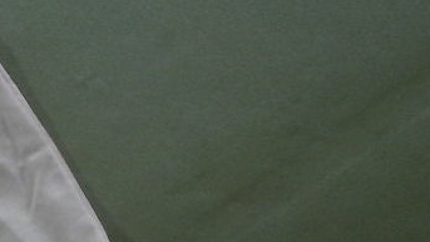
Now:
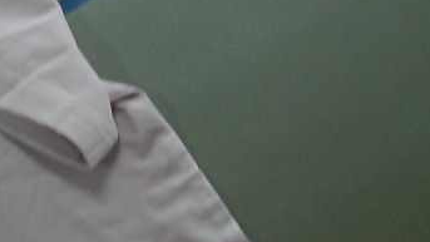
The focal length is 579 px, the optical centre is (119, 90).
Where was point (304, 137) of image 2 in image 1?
out of view
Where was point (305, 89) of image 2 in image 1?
out of view
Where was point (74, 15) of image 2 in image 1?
out of view
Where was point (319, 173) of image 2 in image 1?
out of view
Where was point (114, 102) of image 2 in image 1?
out of view
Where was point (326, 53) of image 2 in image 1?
out of view
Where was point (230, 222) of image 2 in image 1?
out of view
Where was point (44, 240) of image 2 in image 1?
out of view
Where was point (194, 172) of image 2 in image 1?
out of view
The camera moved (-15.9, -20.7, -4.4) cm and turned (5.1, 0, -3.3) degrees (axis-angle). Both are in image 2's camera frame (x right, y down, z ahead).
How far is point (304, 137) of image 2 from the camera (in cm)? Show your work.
In image 1: out of view, so can't triangulate
Depth ≈ 28.5 cm
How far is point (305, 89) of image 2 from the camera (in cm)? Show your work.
In image 1: out of view, so can't triangulate
Depth ≈ 29.2 cm
